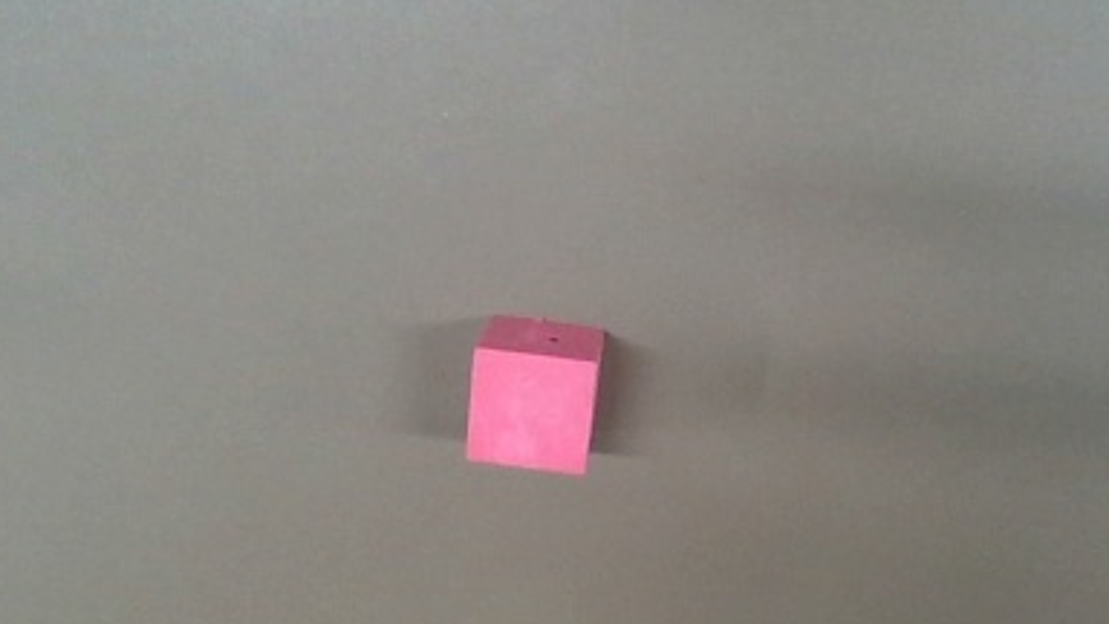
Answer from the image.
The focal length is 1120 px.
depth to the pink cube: 54.0cm.
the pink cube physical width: 5.9cm.
